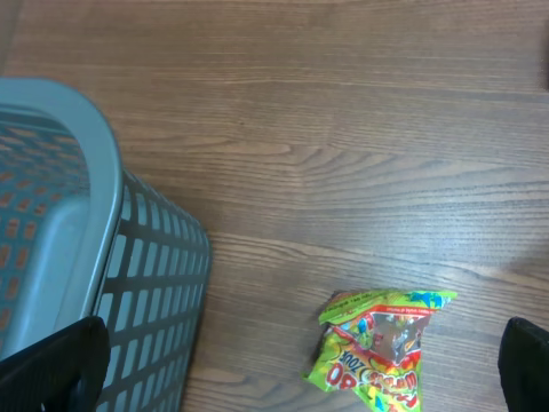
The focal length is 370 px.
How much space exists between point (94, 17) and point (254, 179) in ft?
1.240

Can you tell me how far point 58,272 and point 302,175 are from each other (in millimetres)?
344

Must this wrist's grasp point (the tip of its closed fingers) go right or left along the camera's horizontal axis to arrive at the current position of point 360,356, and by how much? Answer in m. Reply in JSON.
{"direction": "right", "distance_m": 0.085}

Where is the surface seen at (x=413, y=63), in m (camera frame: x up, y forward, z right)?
(0.184, 0.466, 0.179)

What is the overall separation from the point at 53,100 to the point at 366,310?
12.88 inches

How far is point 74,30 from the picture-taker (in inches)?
23.49

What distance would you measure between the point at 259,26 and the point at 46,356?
0.534m

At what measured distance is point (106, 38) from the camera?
0.580m

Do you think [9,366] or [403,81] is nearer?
[9,366]

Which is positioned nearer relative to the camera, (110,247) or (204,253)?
(110,247)

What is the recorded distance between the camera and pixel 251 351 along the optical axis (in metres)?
0.443

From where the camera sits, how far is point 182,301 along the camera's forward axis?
1.230ft

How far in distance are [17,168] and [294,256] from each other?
316 millimetres

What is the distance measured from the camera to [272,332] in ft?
1.449

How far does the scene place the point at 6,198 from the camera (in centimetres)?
44.6

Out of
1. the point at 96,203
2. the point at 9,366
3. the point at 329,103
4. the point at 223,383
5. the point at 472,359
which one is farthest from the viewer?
the point at 329,103

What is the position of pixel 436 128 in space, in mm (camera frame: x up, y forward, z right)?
(95, 444, 199)

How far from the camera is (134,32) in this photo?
1.872 ft

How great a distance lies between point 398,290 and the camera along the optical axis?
16.42 inches

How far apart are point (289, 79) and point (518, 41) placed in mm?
293

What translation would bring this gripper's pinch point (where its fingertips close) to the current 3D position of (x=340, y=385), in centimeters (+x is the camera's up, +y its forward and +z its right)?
(-15.5, 29.0, 6.4)

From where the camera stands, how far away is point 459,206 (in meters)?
0.421

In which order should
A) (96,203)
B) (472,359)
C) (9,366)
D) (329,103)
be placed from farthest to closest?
(329,103) → (472,359) → (96,203) → (9,366)

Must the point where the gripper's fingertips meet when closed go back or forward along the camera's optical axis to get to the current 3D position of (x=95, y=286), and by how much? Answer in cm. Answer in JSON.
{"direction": "forward", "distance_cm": 10.0}

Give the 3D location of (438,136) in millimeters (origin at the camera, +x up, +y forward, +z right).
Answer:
(85, 442, 201)

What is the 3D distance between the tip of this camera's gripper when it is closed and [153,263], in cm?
22.3

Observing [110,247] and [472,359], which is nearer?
[110,247]
